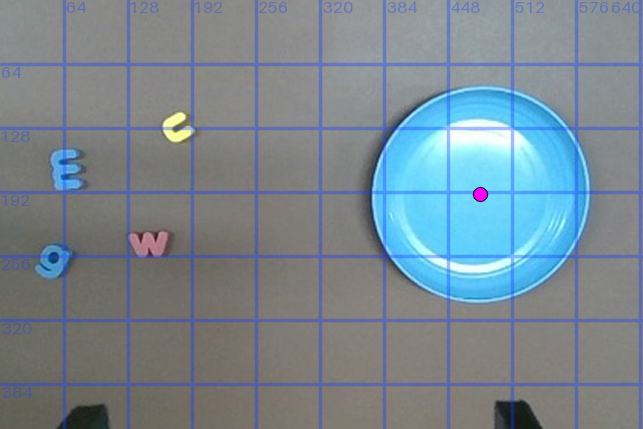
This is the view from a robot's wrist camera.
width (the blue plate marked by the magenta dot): 0.198 metres
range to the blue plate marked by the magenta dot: 0.604 metres
